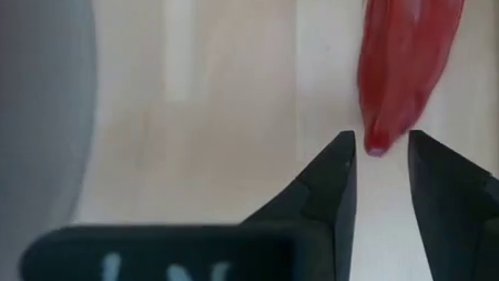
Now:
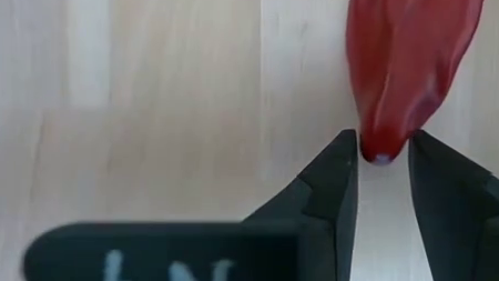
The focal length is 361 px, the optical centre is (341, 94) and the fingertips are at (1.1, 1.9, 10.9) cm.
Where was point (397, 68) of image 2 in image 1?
[392, 91]
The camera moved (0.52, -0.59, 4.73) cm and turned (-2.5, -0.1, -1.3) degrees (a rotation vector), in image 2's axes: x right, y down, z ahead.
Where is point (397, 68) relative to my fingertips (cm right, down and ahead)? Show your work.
Match in image 1: (392, 91)
Lens distortion: small
Without the rotation = (392, 91) rotated by (2.5, 0.1, 1.3) degrees = (393, 76)
Disparity in y = 76 - 68 = 8 px, too small to triangulate
Depth by eye: about 10.1 cm
Right of the camera = (x - centre x) * depth / focal length = (397 - 341) * 10.1 / 361 = 1.6 cm
Down from the camera = (y - centre y) * depth / focal length = (68 - 94) * 10.1 / 361 = -0.7 cm
Offset = (right, down, depth) - fingertips = (1.6, -0.7, 10.1) - (1.1, 1.9, 10.9) = (0.5, -2.6, -0.8) cm
Between the fingers? no
